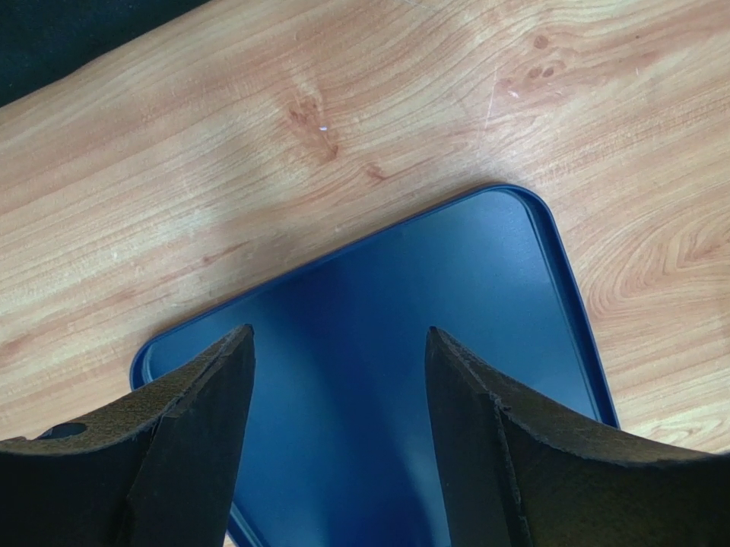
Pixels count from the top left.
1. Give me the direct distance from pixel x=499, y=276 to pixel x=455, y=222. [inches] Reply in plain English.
I'd say 1.2 in.
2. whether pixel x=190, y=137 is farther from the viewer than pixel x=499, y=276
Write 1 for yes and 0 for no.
0
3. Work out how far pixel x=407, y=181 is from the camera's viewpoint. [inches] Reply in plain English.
Around 7.8 in.
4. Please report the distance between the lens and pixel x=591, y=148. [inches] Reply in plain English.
That's 8.0 in.
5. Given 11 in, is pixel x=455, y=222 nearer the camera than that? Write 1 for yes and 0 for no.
1
